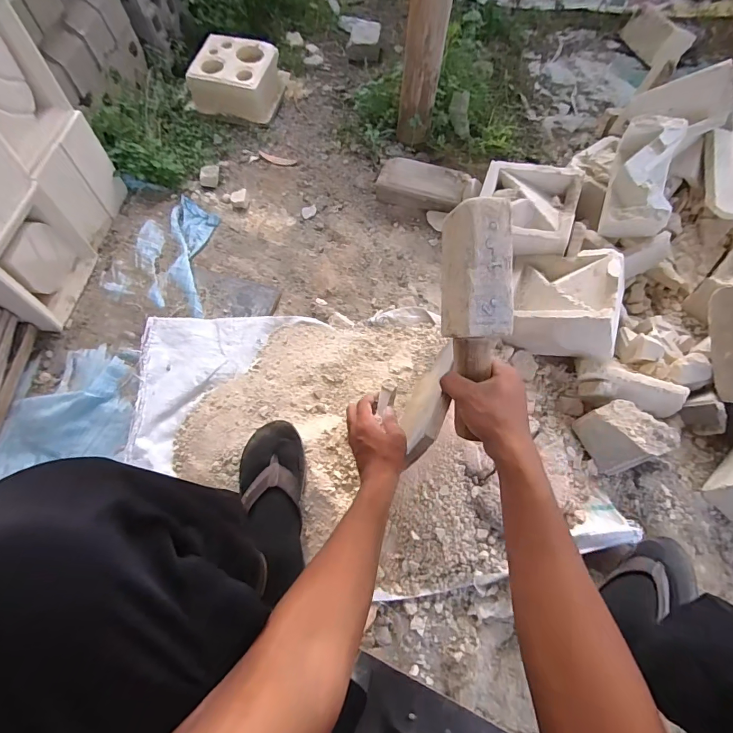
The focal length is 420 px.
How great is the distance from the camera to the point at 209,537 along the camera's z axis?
35.3cm

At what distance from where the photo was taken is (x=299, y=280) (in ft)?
3.080

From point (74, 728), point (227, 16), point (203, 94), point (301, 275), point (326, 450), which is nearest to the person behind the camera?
point (74, 728)

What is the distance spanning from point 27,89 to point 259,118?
1.819 ft

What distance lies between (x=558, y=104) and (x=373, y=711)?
1.472 m

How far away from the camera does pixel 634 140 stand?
2.670ft

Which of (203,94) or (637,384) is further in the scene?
(203,94)

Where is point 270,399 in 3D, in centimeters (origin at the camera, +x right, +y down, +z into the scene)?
(-17.5, 6.0, 75.9)

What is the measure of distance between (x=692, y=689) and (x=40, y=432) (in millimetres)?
945

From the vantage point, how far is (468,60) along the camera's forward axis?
3.411ft

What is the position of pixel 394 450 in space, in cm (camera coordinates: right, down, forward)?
(3.7, 11.1, 55.0)

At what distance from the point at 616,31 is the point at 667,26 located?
20.7 cm

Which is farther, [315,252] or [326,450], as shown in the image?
[315,252]

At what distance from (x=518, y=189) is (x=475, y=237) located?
0.606 meters

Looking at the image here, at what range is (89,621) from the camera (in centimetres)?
22.8

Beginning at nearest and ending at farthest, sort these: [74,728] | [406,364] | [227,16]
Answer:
1. [74,728]
2. [406,364]
3. [227,16]

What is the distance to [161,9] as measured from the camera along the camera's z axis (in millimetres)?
1200

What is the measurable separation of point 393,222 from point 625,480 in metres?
0.729

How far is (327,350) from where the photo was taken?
2.652 ft

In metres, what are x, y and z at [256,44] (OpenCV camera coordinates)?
(-0.317, -0.928, 1.199)

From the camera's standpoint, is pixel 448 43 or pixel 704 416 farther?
pixel 448 43

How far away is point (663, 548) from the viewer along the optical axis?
64.3 centimetres

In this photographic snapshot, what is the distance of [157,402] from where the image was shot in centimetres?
77.4
